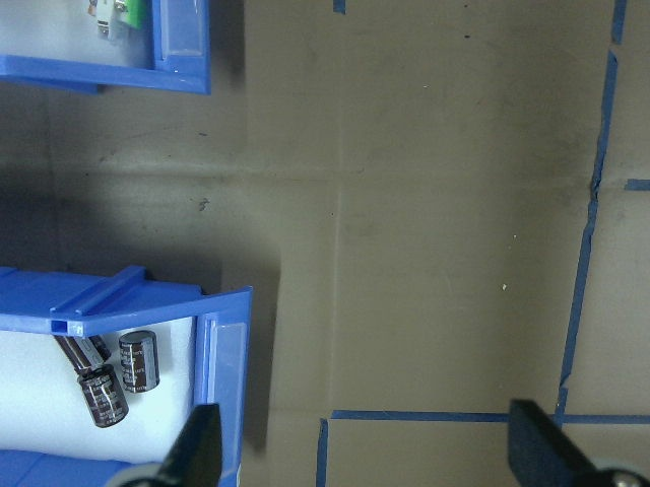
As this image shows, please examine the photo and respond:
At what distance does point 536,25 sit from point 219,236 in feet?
1.037

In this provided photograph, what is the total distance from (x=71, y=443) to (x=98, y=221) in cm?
20.8

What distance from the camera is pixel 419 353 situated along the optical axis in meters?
0.444

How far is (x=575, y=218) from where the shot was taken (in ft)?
1.365

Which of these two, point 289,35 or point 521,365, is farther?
point 521,365

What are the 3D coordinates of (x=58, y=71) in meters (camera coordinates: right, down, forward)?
(-0.168, -0.106, 0.290)

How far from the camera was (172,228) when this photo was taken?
41.0 centimetres

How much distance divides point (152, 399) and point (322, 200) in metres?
0.233

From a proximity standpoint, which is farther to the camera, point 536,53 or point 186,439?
point 536,53

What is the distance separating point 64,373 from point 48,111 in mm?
229

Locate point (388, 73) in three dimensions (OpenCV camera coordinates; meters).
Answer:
(0.049, -0.139, 0.384)

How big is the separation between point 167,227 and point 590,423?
45.0 cm

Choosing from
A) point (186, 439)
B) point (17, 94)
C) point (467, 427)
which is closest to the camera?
point (186, 439)

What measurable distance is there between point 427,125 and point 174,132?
0.212 m

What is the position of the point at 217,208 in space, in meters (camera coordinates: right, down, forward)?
(-0.096, -0.030, 0.407)

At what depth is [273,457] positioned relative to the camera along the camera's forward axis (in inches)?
18.36

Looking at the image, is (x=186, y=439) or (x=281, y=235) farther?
(x=281, y=235)

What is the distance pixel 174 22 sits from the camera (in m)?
0.327

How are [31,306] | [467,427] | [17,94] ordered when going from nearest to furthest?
[31,306]
[17,94]
[467,427]

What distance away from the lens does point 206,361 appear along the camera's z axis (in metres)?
0.380

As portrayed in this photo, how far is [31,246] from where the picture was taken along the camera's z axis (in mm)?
411

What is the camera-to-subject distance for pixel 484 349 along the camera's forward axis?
1.458 feet

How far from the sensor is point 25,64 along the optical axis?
282mm
